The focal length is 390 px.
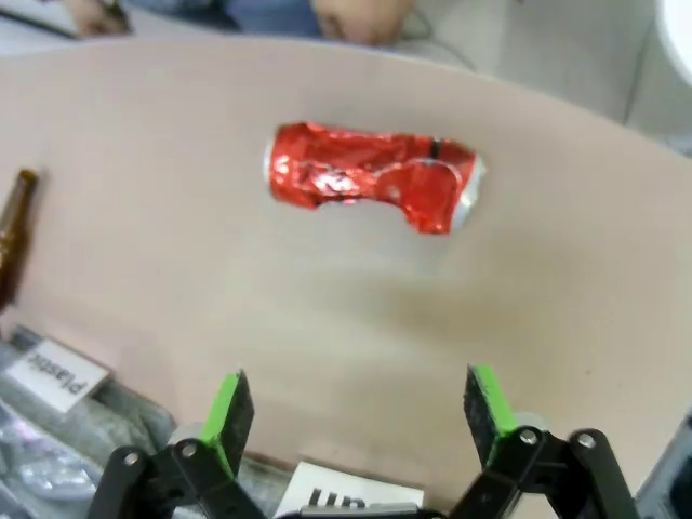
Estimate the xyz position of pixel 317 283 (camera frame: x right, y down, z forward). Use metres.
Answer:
(-0.021, 0.012, 0.283)

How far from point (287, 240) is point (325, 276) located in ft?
0.126

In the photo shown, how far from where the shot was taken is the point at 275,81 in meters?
0.267

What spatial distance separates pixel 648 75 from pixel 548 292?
118.1 centimetres

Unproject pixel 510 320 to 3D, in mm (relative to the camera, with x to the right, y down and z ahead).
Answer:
(115, 37, 258)

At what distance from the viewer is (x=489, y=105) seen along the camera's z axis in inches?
9.40

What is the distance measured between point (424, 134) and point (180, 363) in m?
0.276

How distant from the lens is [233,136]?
28.0cm

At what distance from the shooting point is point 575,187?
9.22 inches

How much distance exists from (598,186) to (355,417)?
0.821 feet

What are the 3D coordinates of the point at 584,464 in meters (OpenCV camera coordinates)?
(0.058, 0.048, 0.075)

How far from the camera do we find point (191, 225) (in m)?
0.298

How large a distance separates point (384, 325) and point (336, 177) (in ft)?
0.372

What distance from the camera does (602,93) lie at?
0.907m

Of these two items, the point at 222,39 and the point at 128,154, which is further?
the point at 128,154

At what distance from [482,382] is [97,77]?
409 mm

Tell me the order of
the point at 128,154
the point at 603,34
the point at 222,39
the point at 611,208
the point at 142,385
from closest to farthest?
1. the point at 611,208
2. the point at 222,39
3. the point at 128,154
4. the point at 142,385
5. the point at 603,34

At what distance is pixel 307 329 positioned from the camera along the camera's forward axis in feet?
0.952

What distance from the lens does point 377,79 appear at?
0.825 feet

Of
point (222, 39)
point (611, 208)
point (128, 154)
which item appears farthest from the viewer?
point (128, 154)

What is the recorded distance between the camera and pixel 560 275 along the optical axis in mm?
246

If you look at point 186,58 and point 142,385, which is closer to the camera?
point 186,58

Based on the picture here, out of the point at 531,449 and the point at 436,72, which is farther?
the point at 436,72
